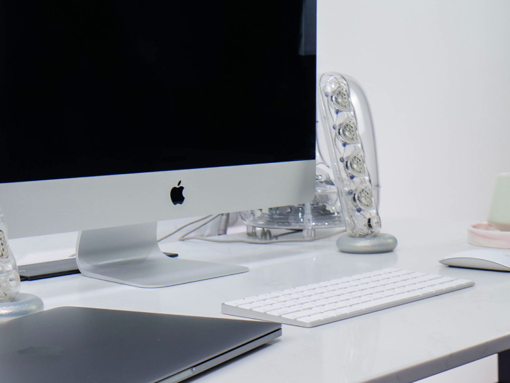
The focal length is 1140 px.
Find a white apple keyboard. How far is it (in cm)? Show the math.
Position in the image: (342, 298)
Opposite edges: (223, 313), (469, 281)
Apparent span = √((469 − 223)² + (313 − 281)²) = 248 px
Actual span ≈ 24.4 cm
Depth = focal length × actual span / apparent span = 1140 × 24.4 / 248 = 112.2 cm
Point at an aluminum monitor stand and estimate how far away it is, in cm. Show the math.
Position in the image: (139, 259)
Opposite edges: (76, 248), (245, 271)
Apparent span = √((245 − 76)² + (271 − 248)²) = 171 px
Actual span ≈ 20.0 cm
Depth = focal length × actual span / apparent span = 1140 × 20.0 / 171 = 133.3 cm
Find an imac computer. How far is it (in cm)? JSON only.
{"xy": [142, 67], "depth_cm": 130.3}
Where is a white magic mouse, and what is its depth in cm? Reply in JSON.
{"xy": [487, 261], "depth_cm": 126.1}
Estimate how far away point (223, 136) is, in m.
1.384
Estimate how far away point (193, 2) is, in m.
1.357
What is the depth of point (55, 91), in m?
1.224
